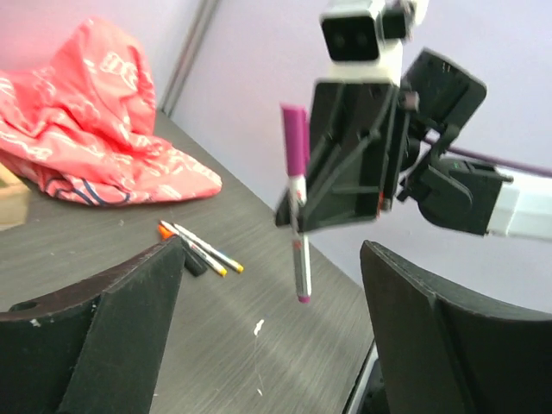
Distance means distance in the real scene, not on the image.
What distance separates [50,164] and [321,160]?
37.0 cm

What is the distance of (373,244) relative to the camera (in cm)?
13.5

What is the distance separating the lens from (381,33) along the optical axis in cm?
24.0

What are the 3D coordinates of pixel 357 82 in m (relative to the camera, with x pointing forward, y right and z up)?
(0.250, 0.060, 0.093)

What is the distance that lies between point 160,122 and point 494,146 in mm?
692

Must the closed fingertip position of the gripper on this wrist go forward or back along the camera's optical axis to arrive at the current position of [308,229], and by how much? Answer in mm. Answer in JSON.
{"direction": "forward", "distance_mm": 59}

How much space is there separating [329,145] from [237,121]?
59.7cm

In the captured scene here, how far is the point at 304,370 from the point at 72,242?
0.342 meters

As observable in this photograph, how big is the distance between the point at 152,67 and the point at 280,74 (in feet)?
0.999

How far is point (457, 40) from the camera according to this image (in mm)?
570

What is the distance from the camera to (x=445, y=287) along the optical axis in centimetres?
9.1

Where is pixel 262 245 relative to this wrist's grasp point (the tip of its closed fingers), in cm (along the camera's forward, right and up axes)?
(47.4, -2.3, -5.1)

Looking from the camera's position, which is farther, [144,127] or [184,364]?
[144,127]

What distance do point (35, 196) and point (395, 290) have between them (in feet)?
1.617

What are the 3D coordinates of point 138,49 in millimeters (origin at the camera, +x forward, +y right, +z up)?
(521, -215, 247)

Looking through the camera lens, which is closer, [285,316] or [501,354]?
[501,354]

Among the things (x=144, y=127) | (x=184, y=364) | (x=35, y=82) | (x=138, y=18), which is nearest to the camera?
(x=184, y=364)

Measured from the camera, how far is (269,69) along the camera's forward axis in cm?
74.0

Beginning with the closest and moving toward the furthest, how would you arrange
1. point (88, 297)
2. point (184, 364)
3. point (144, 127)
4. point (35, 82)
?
1. point (88, 297)
2. point (184, 364)
3. point (35, 82)
4. point (144, 127)

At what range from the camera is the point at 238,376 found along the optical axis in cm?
39.5

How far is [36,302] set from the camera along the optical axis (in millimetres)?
77

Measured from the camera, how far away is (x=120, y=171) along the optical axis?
0.494 m

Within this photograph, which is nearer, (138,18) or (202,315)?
(202,315)

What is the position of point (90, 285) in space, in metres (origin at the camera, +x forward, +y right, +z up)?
(0.090, -0.050, -0.021)

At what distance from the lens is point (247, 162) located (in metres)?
0.813

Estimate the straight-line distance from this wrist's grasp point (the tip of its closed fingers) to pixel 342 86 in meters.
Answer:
0.154

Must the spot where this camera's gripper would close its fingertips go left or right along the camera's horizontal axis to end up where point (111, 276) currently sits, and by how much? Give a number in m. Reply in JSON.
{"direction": "left", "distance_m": 0.045}
